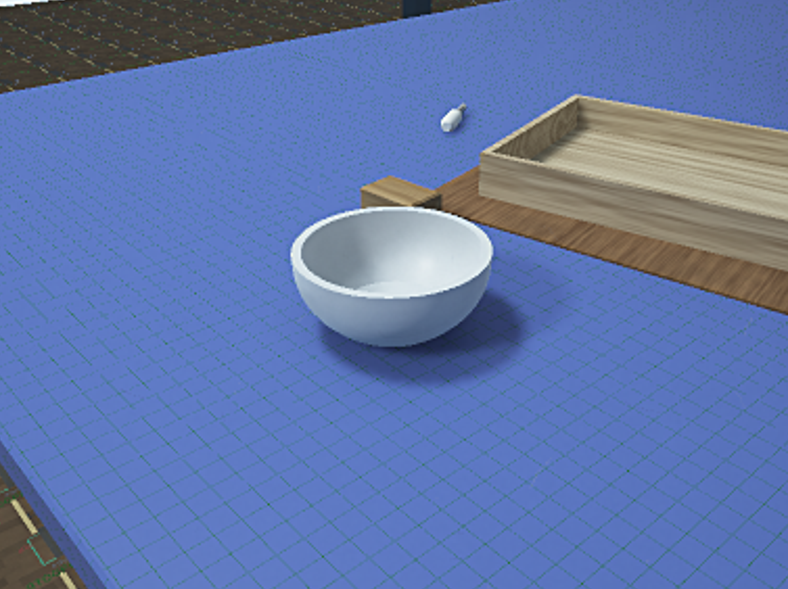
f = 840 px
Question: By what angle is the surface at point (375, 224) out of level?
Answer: Roughly 84 deg

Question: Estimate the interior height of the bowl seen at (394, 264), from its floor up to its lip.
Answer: Roughly 37 mm

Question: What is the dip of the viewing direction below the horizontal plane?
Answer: Roughly 30 deg

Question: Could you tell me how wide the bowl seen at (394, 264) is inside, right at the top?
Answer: Roughly 94 mm

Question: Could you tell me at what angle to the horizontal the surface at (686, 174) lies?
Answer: Roughly 0 deg

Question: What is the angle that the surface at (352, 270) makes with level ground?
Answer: Roughly 52 deg

